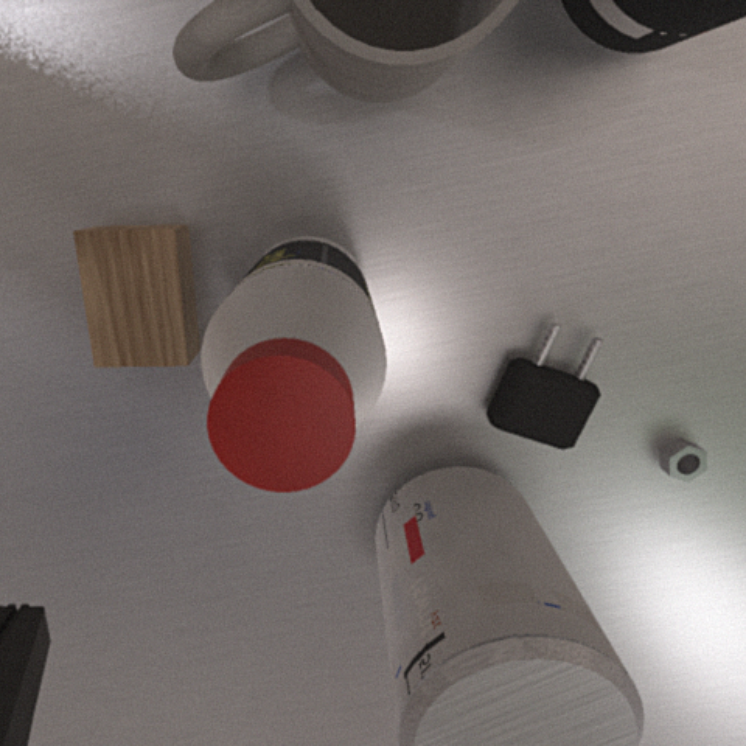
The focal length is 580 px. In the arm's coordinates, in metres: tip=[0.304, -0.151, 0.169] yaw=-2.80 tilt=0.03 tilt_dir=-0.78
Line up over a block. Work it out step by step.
Block: pixel (139, 294)
Spot straight below the gripper: (208, 354)
Offset right in the image ≈ -0.020 m
Offset up in the image ≈ 0.030 m
Image right, in the arm's axes = (cos(yaw), sin(yaw)) = (cos(-2.80), sin(-2.80)) = (-0.942, -0.335)
Image up, in the arm's axes = (-sin(yaw), cos(yaw)) = (0.335, -0.942)
Move = offset right * image right + offset up * image up = -0.020 * (-0.942, -0.335) + 0.030 * (0.335, -0.942) = (0.029, -0.022) m
Target = tip + move = (0.304, -0.151) + (0.029, -0.022) = (0.333, -0.173) m
Distance to move = sqrt(0.029^2 + (-0.022)^2) = 0.036 m
Lined up to begin with (within 0.02 m)? 0.036 >= 0.02, so no
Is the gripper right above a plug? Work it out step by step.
Plug: pixel (546, 397)
Spot straight below the gripper: (208, 354)
Offset right in the image ≈ 0.141 m
Offset up in the image ≈ -0.011 m
Image right, in the arm's axes = (cos(yaw), sin(yaw)) = (cos(-2.80), sin(-2.80)) = (-0.942, -0.335)
Image up, in the arm's axes = (-sin(yaw), cos(yaw)) = (0.335, -0.942)
Move = offset right * image right + offset up * image up = 0.141 * (-0.942, -0.335) + (-0.011) * (0.335, -0.942) = (-0.137, -0.037) m
Target = tip + move = (0.304, -0.151) + (-0.137, -0.037) = (0.167, -0.188) m
Distance to move = sqrt((-0.137)^2 + (-0.037)^2) = 0.142 m
Lined up (within 0.02 m)? 0.142 >= 0.02, so no
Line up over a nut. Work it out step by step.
Nut: pixel (689, 467)
Spot straight below the gripper: (208, 354)
Offset right in the image ≈ 0.214 m
Offset up in the image ≈ -0.048 m
Image right, in the arm's axes = (cos(yaw), sin(yaw)) = (cos(-2.80), sin(-2.80)) = (-0.942, -0.335)
Image up, in the arm's axes = (-sin(yaw), cos(yaw)) = (0.335, -0.942)
Move = offset right * image right + offset up * image up = 0.214 * (-0.942, -0.335) + (-0.048) * (0.335, -0.942) = (-0.218, -0.026) m
Target = tip + move = (0.304, -0.151) + (-0.218, -0.026) = (0.086, -0.177) m
Distance to move = sqrt((-0.218)^2 + (-0.026)^2) = 0.220 m
Lined up to begin with (within 0.02 m)? 0.220 >= 0.02, so no
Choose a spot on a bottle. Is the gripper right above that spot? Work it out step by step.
Bottle: pixel (288, 378)
Spot straight below the gripper: (208, 354)
Offset right in the image ≈ 0.045 m
Offset up in the image ≈ 0.036 m, after correcting for the viewing angle (in raw pixels, the point is below the landing spot)
Image right, in the arm's axes = (cos(yaw), sin(yaw)) = (cos(-2.80), sin(-2.80)) = (-0.942, -0.335)
Image up, in the arm's axes = (-sin(yaw), cos(yaw)) = (0.335, -0.942)
Move = offset right * image right + offset up * image up = 0.045 * (-0.942, -0.335) + 0.036 * (0.335, -0.942) = (-0.030, -0.049) m
Target = tip + move = (0.304, -0.151) + (-0.030, -0.049) = (0.274, -0.200) m
Distance to move = sqrt((-0.030)^2 + (-0.049)^2) = 0.057 m
Lined up (within 0.02 m)? 0.057 >= 0.02, so no
